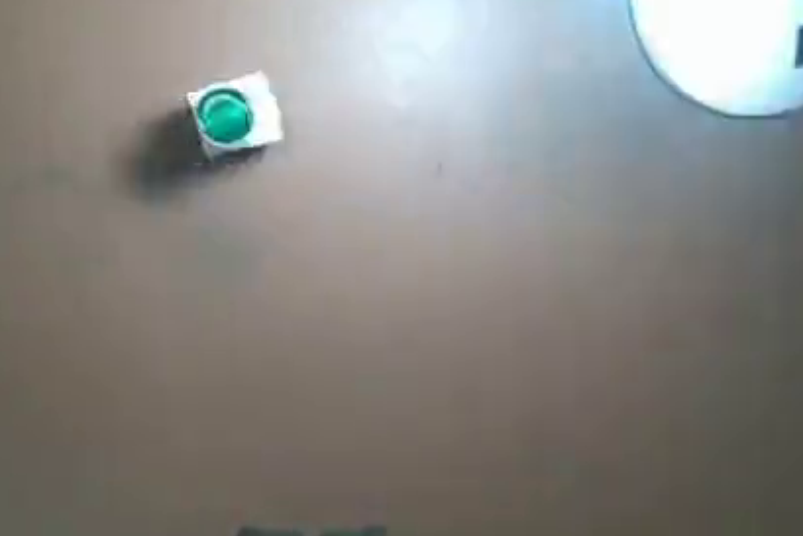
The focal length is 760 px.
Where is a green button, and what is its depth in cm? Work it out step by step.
Pixel: (226, 118)
Opposite edges: (212, 91), (237, 140)
Size in pixels = √((237 − 212)² + (140 − 91)²) = 55 px
Real size ≈ 2.3 cm
Distance from the camera = focal length × real size ÷ size in pixels = 760 × 2.3 ÷ 55 = 31.8 cm
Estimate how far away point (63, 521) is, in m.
0.45
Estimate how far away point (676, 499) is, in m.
0.47
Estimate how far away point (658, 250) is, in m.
0.42
